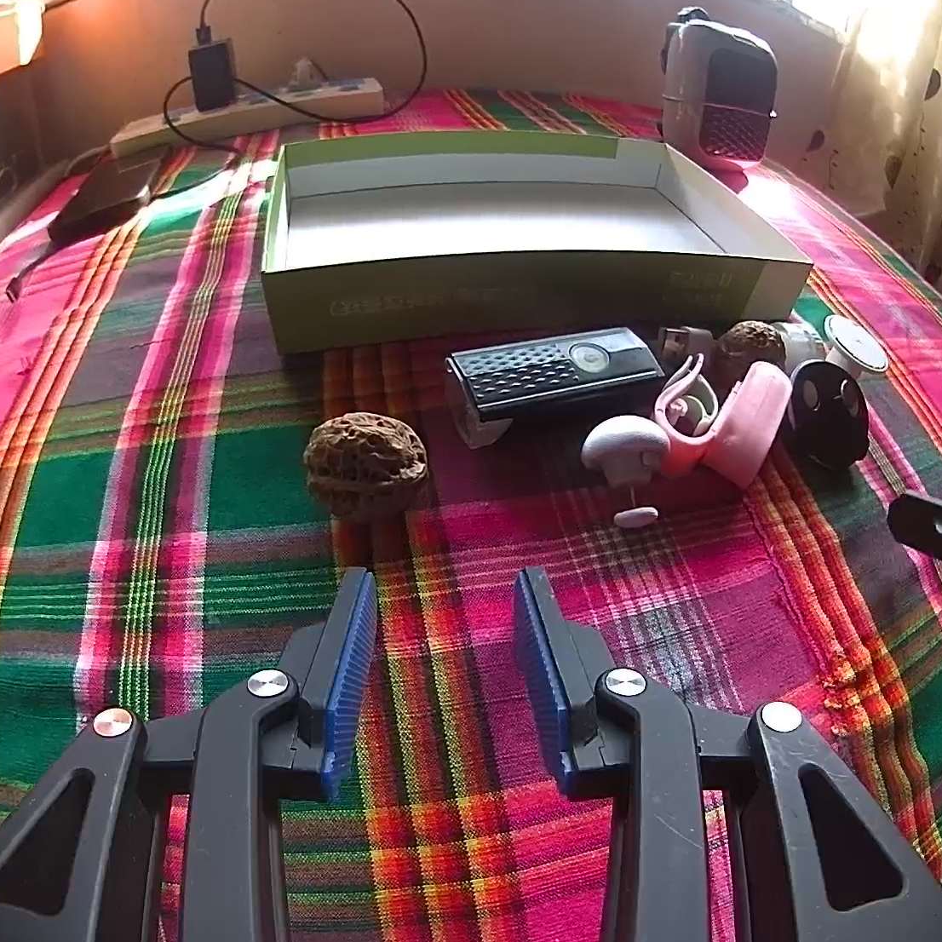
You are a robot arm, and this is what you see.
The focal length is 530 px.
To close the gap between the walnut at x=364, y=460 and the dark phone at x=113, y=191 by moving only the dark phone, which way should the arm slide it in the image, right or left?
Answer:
right
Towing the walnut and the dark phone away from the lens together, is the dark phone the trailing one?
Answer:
no
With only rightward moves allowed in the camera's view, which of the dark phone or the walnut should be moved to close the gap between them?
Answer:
the dark phone
